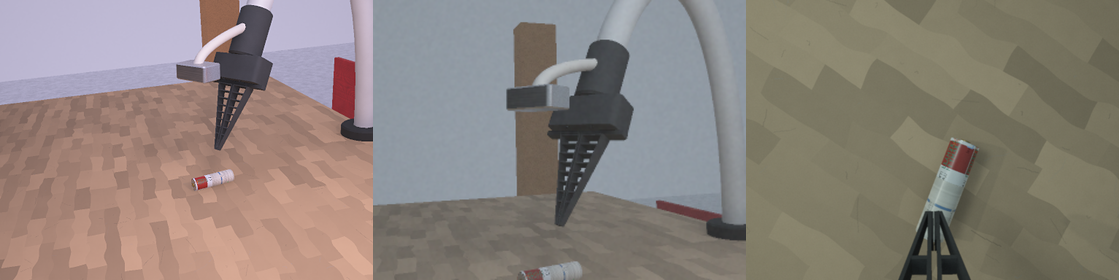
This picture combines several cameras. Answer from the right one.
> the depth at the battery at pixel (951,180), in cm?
16.6
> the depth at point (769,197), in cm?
18.5
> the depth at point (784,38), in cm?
18.8
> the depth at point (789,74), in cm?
18.7
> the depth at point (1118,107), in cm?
18.9
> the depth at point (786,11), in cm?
18.8
